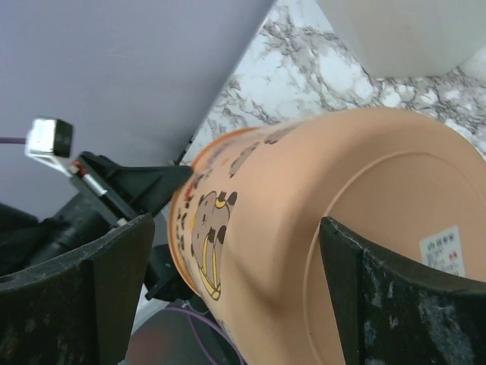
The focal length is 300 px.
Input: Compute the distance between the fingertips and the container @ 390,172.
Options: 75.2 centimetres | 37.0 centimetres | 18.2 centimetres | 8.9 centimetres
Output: 8.9 centimetres
